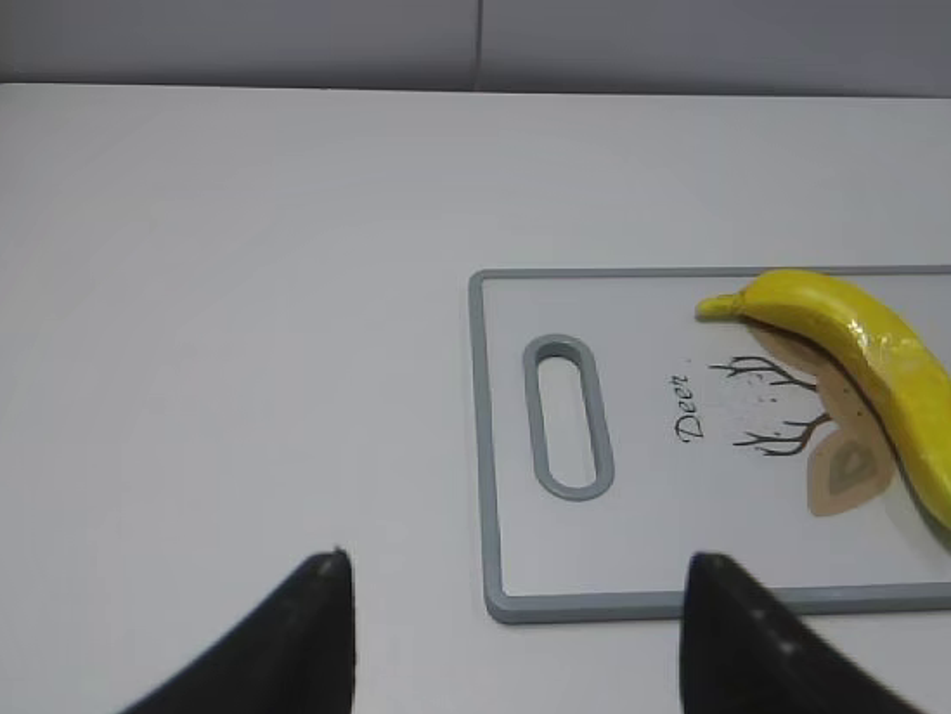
**Question:** Whether the grey-rimmed board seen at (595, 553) is to the gripper's right.
A) Yes B) No
**Answer:** A) Yes

**Question:** Measured only along the gripper's pointing direction, how far away from the fingertips is the grey-rimmed board?
A) 240.9 cm B) 112.3 cm C) 24.4 cm D) 52.4 cm
**Answer:** C) 24.4 cm

